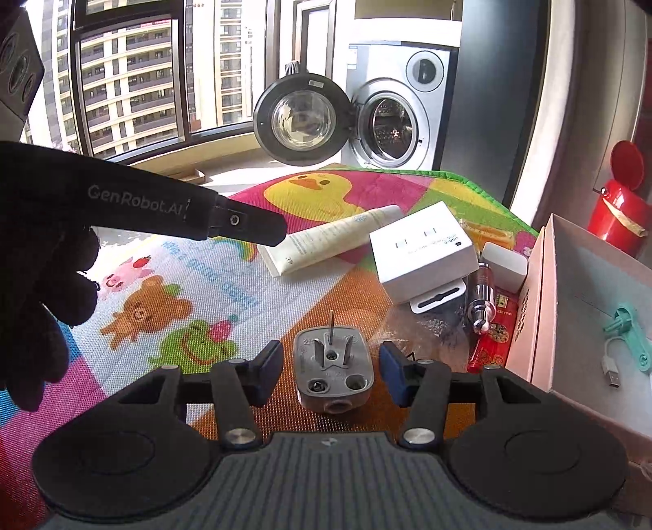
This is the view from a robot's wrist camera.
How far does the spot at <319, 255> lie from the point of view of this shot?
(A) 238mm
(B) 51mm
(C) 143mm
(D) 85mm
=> (A)
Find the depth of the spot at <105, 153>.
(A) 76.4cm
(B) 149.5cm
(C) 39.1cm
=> (B)
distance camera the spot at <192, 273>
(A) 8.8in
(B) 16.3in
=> (A)
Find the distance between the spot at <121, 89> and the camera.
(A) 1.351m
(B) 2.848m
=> (A)
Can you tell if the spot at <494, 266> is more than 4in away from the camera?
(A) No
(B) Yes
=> (B)
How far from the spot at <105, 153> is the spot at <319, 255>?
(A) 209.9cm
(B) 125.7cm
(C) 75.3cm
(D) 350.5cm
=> (A)
